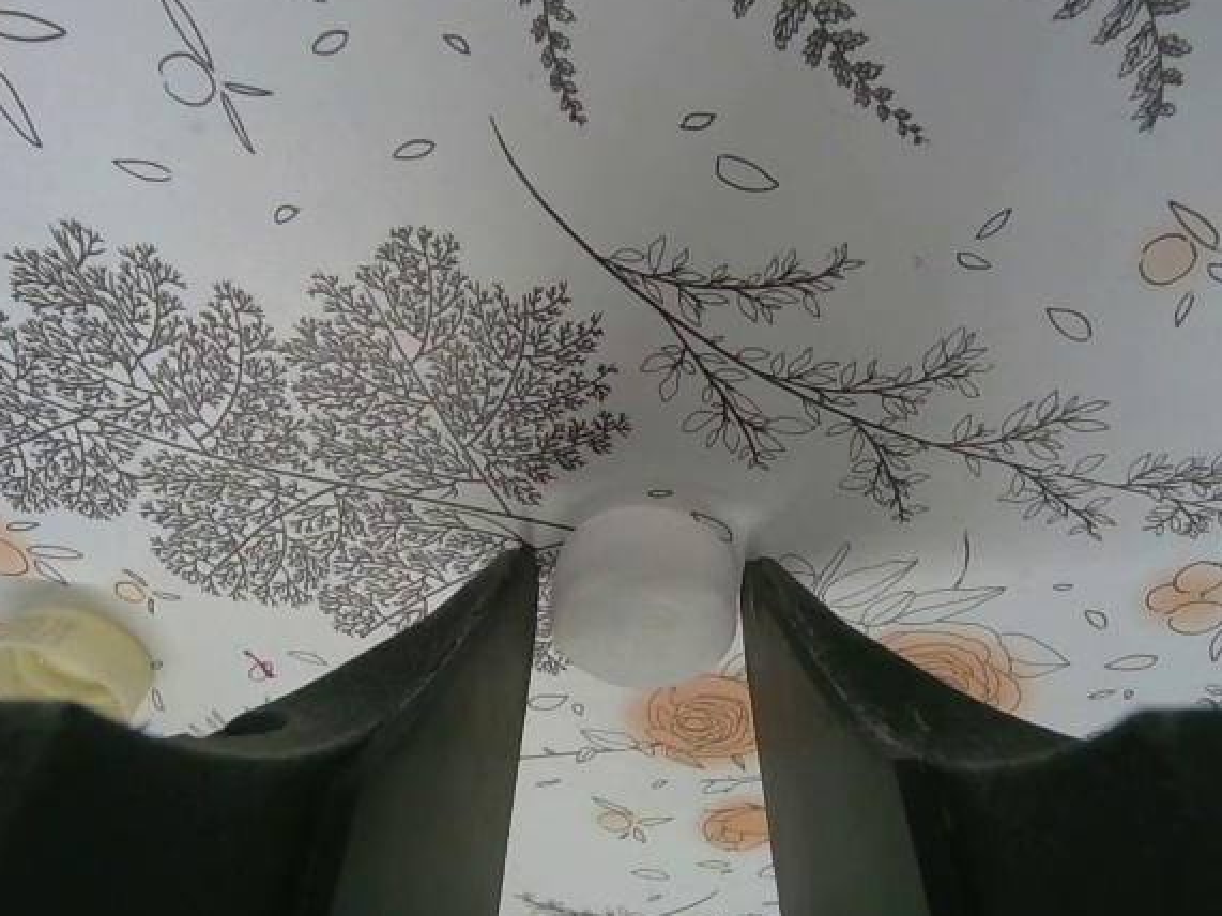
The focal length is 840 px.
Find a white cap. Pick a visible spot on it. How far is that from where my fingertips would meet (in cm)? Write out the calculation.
Where the fingertips would meet: at (636, 569), depth ≈ 14.9 cm
White cap: at (645, 583), depth ≈ 13.9 cm
Forward = object depth − fingertip depth = 13.9 − 14.9 = -1.0 cm
Right of the fingertips ≈ 0.2 cm
Down from the fingertips ≈ 0.1 cm
Straight-line distance = √(forward² + right² + down²) = √((-1.0)² + 0.2² + 0.1²) = 1.0 cm
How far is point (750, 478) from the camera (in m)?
0.138
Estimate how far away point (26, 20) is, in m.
0.105
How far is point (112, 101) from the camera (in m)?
0.109
